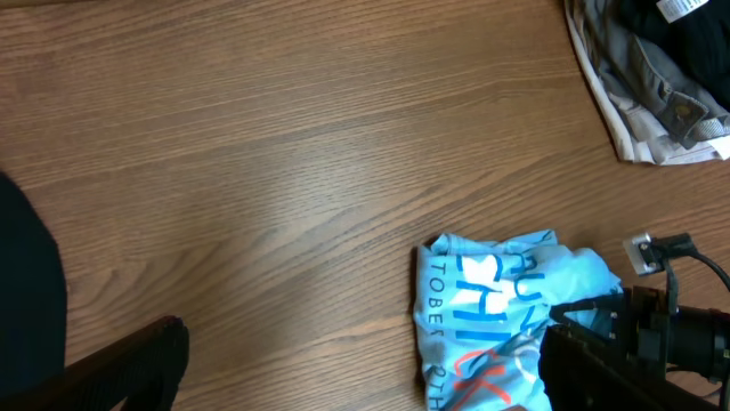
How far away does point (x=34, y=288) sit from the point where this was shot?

31.4cm.

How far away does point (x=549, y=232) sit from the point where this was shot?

42.9cm.

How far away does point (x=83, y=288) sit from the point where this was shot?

32.8cm.

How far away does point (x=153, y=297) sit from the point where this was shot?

34.1cm.

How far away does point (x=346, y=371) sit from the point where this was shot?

37.6cm.

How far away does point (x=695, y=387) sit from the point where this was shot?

48.1cm.

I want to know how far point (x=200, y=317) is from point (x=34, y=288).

13.6cm.

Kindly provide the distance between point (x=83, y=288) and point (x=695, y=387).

71.9cm.

